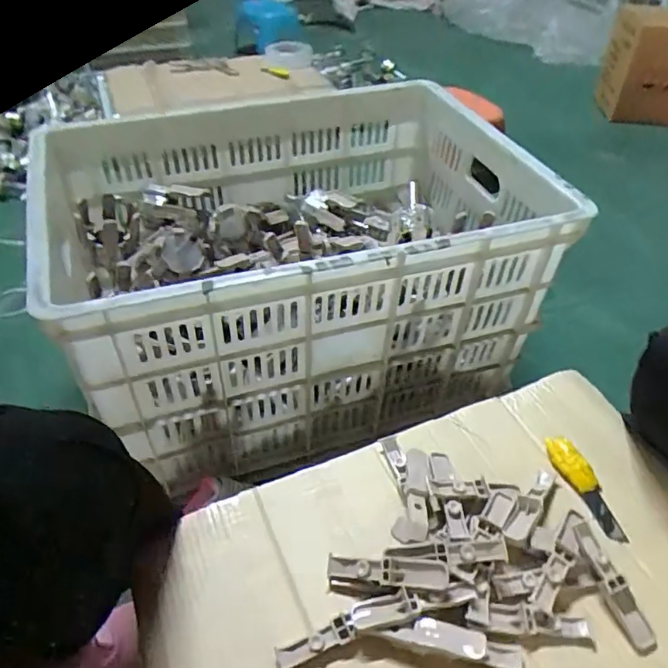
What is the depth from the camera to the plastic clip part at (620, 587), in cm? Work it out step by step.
Opposite edges: (579, 522), (648, 653)
Physical size across the line of sight ≈ 12.2 cm
Size in pixels = √((648 - 579)² + (653 - 522)²) = 148 px
Focal length ≈ 540 px
Depth = focal length · physical size / size in pixels = 540 · 12.2 / 148 = 44.5 cm
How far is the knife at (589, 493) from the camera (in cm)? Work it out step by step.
Opposite edges: (548, 437), (628, 541)
Physical size across the line of sight ≈ 12.8 cm
Size in pixels = √((628 - 548)² + (541 - 437)²) = 131 px
Depth = focal length · physical size / size in pixels = 540 · 12.8 / 131 = 52.8 cm
